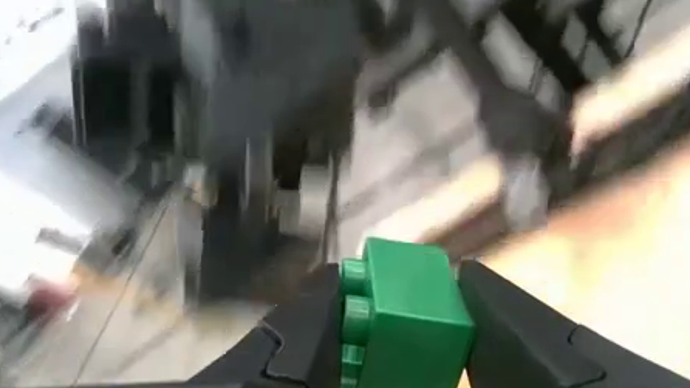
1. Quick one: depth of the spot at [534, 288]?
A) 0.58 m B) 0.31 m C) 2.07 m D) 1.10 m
A
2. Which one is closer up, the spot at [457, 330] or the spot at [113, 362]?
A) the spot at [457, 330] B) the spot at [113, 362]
A
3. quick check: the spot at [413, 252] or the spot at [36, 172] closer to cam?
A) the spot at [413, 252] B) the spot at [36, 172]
A
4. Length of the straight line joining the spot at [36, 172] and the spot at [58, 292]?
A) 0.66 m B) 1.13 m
B
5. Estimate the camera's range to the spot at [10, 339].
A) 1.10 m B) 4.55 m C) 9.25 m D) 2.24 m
B
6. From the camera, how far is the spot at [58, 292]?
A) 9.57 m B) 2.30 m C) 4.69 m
C
